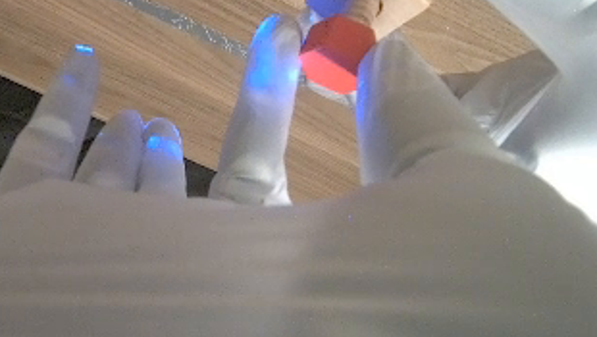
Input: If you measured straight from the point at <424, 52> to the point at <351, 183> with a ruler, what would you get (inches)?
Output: About 9.4 in.
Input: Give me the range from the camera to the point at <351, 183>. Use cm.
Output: About 60.4 cm.
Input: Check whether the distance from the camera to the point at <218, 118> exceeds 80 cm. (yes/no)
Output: No.
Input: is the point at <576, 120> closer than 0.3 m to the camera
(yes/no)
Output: Yes.
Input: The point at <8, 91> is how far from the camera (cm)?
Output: About 53.1 cm.
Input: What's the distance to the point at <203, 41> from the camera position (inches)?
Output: About 16.3 in.
